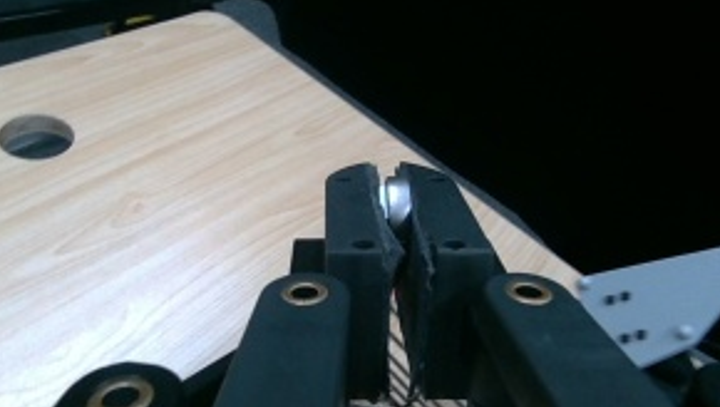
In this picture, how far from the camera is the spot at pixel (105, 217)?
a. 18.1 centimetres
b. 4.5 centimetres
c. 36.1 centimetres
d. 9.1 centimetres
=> c
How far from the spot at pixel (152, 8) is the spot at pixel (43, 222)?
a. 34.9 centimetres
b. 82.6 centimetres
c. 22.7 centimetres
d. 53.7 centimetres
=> b
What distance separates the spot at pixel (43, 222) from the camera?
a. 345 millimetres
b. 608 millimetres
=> a
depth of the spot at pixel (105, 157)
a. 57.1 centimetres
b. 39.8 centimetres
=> b
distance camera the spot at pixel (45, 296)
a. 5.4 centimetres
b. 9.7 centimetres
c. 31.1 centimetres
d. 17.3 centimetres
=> c
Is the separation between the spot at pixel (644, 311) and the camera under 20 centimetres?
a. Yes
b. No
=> b
